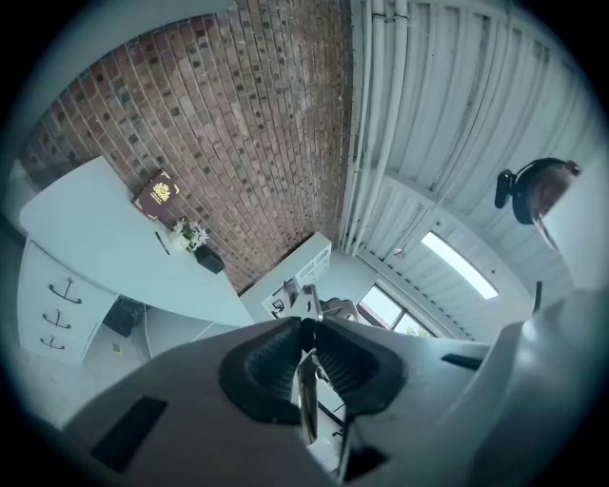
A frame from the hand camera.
The camera sees point (x=333, y=165) at a depth of 1.4 m.
The camera depth at point (x=405, y=318) is 2.5 m.
The camera's distance to point (x=329, y=144) comes out to 1.2 m.
Depth-wise, point (x=330, y=226) exceeds point (x=250, y=168) by 1.4 m.
